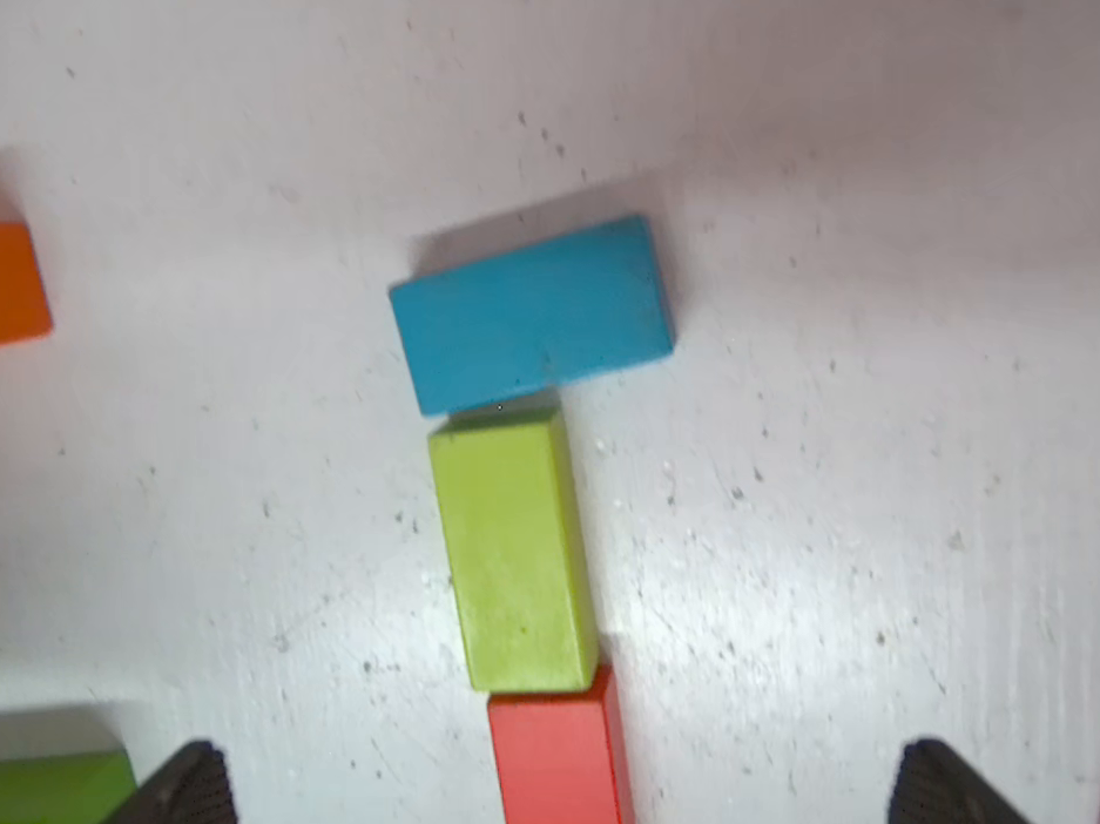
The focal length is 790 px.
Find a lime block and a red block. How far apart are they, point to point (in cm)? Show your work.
Lime block: at (514, 548), depth: about 18.4 cm
Red block: at (569, 809), depth: about 19.1 cm
Difference across the image: about 6.2 cm
Depth difference = 19.1 - 18.4 = 0.7 cm
Total distance = sqrt(difference across the image^2 + depth difference^2) = sqrt(6.2^2 + 0.7^2) = 6.2 cm
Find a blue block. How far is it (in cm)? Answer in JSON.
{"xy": [533, 310], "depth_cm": 17.2}
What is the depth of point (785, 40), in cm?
16.8
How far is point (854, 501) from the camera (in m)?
0.180
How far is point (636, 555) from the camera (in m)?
0.193
